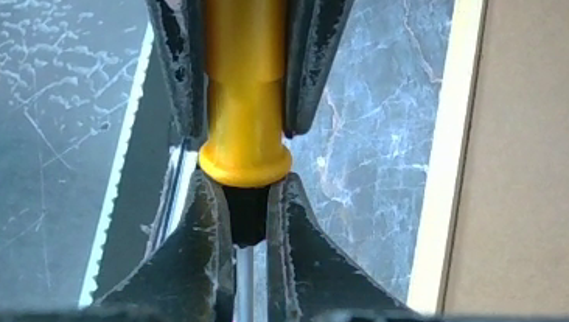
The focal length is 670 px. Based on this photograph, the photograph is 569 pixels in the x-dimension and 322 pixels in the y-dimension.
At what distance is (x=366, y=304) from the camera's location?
7.9 centimetres

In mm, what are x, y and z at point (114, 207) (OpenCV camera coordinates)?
(-121, 33, 476)

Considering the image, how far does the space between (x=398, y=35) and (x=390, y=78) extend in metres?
0.03

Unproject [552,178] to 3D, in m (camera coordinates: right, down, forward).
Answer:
(0.122, 0.007, 0.312)

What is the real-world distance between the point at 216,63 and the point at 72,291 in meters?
0.40

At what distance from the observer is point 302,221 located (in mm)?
112

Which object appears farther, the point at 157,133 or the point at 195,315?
the point at 157,133

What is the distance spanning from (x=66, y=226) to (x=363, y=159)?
246 millimetres

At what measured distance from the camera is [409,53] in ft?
1.23

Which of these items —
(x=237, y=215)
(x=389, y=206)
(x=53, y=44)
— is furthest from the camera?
(x=53, y=44)

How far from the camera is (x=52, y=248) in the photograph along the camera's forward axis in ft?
1.65

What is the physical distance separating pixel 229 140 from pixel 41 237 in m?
0.43

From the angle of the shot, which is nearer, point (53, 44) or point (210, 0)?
point (210, 0)

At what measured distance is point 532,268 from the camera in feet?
1.01

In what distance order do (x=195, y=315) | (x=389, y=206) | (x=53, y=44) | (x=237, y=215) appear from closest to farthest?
(x=195, y=315), (x=237, y=215), (x=389, y=206), (x=53, y=44)

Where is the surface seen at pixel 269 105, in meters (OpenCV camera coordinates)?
(-0.003, -0.011, 0.126)

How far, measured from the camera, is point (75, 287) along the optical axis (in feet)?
1.57

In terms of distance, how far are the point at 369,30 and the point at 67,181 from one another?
0.26 meters

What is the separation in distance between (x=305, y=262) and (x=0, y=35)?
608mm

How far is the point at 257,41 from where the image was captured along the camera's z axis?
4.65 inches

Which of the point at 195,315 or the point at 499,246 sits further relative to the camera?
the point at 499,246

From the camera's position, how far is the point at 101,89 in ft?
1.69

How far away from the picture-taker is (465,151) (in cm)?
34.0
